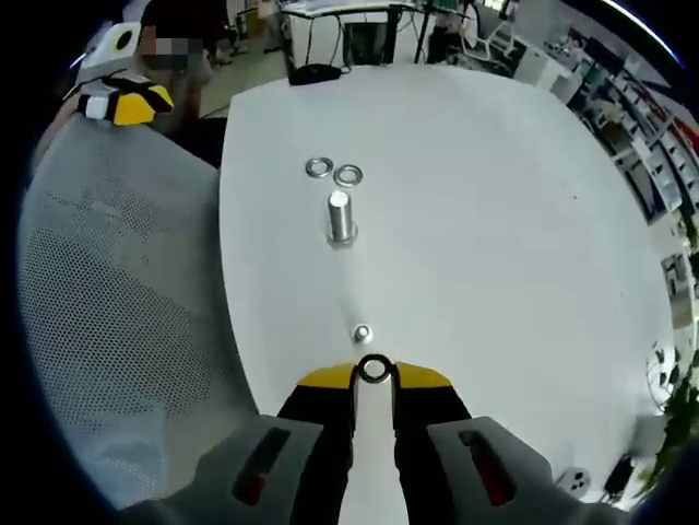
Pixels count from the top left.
the depth at the spot at (555, 199)? Answer in millimetres. A rough figure will do. Leave out the unit. Answer: 292
What's the distance to the spot at (359, 70) from the camera position? Answer in millimetres. A rough figure will do. Leave out the unit. Answer: 393
Checking: how far is the spot at (418, 97) from my camera right now? Answer in millimetres. A rough figure will do. Leave out the unit. Answer: 355
does the spot at (218, 366) exceed 400 millimeters in distance from the camera Answer: no
Find the depth of the spot at (398, 85). Answer in millimetres. A rough figure will do. Leave out the unit. Answer: 370
Estimate depth: the spot at (274, 321). Answer in millimetres. A rough figure will do. Leave out the unit. Answer: 210
